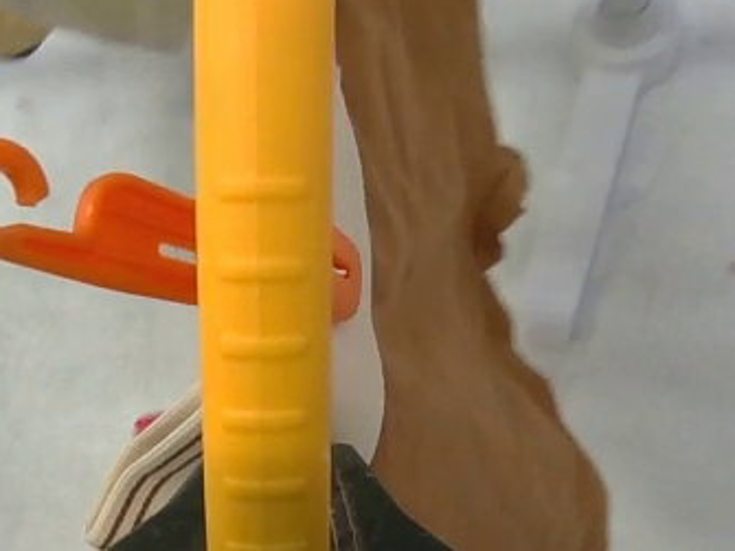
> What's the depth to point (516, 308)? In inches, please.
18 in
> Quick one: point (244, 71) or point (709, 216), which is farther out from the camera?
point (709, 216)
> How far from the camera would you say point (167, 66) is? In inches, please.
23 in
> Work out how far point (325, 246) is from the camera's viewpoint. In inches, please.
3 in
